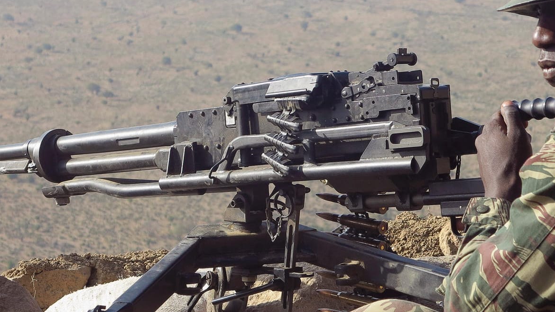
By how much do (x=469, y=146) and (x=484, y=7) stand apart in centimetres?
6988

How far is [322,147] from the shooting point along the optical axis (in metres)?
4.14

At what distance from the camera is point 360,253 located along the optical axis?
170 inches

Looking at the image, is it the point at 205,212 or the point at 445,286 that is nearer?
the point at 445,286

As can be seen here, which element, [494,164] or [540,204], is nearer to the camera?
[540,204]

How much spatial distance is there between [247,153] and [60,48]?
71128 mm

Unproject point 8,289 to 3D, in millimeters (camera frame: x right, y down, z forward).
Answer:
(-1527, 759, 4871)

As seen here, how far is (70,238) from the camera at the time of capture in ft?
135

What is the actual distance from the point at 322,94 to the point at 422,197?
671 millimetres

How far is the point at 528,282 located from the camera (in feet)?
7.18

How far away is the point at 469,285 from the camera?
2336 mm

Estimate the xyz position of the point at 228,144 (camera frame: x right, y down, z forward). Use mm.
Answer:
(-259, -61, 4570)

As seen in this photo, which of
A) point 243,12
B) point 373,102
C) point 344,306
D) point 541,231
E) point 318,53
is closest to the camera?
point 541,231

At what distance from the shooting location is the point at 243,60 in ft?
209

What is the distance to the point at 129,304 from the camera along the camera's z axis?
12.4 feet

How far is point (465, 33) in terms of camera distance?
6184 centimetres

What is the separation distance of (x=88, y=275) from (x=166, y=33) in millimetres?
68962

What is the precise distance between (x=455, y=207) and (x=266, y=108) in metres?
1.14

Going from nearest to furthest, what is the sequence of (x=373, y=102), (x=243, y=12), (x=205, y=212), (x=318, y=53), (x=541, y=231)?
(x=541, y=231)
(x=373, y=102)
(x=205, y=212)
(x=318, y=53)
(x=243, y=12)

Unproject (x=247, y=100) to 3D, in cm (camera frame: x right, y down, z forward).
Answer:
(-15, -29, 447)

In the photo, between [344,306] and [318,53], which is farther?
[318,53]

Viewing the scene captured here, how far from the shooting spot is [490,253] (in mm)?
2282

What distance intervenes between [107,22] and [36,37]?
7021 mm
